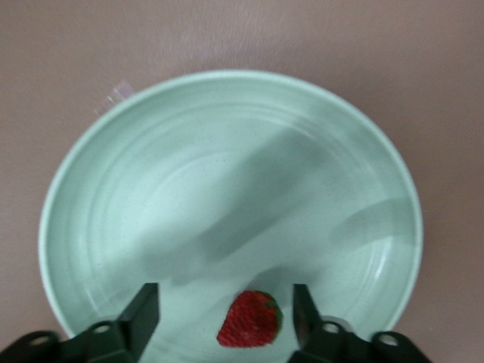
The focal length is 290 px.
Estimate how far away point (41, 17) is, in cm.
13.7
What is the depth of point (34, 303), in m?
0.18
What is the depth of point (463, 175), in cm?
17.4
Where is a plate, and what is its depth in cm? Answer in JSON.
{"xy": [227, 174], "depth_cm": 15.8}
